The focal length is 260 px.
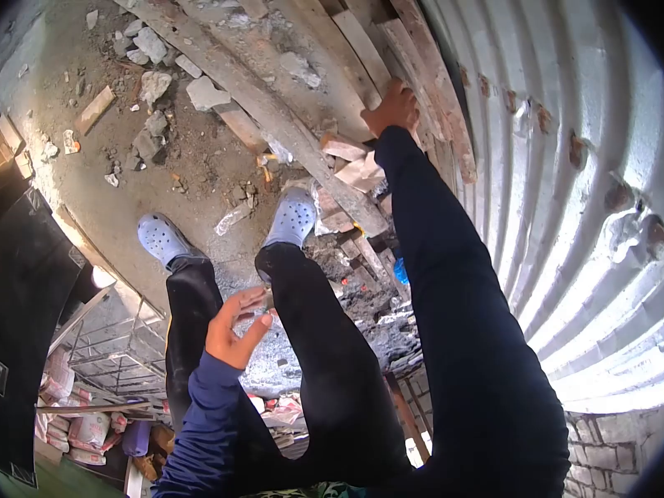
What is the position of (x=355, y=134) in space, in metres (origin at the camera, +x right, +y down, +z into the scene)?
(0.061, -0.283, 0.585)

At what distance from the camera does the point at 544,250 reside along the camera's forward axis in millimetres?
340

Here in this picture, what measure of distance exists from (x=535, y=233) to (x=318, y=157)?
50.4 centimetres

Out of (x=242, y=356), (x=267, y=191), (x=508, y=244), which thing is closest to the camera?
(x=242, y=356)

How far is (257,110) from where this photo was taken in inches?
19.08

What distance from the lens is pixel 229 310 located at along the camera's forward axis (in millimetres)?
323

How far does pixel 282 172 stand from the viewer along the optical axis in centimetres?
65.8

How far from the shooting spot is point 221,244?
2.432ft

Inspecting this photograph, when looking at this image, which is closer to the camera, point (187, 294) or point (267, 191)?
point (187, 294)

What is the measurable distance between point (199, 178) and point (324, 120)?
0.35m

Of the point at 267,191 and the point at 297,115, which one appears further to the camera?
the point at 267,191

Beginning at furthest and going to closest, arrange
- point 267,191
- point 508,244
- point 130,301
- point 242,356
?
point 130,301
point 267,191
point 508,244
point 242,356

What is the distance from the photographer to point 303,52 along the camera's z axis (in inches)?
16.54

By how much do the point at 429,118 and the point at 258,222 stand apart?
545 millimetres

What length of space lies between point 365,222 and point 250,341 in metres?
0.54

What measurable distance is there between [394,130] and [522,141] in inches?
9.38

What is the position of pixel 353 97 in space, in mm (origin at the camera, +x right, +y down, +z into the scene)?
(53, -345, 511)

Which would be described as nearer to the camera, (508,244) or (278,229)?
(508,244)

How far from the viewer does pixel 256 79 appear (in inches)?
17.54

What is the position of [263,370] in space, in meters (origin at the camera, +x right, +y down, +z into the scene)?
(-0.399, 0.715, 1.348)

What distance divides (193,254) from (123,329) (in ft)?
2.00

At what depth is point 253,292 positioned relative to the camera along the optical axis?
0.36 meters

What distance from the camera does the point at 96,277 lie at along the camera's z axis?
60.6cm
